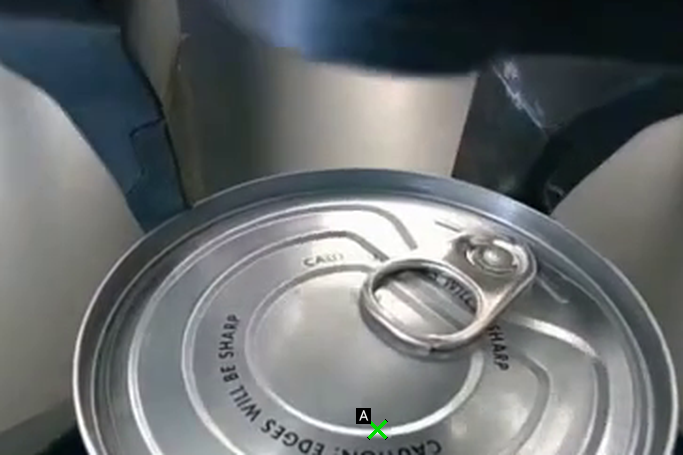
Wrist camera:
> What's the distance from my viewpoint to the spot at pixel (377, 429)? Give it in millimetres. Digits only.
85
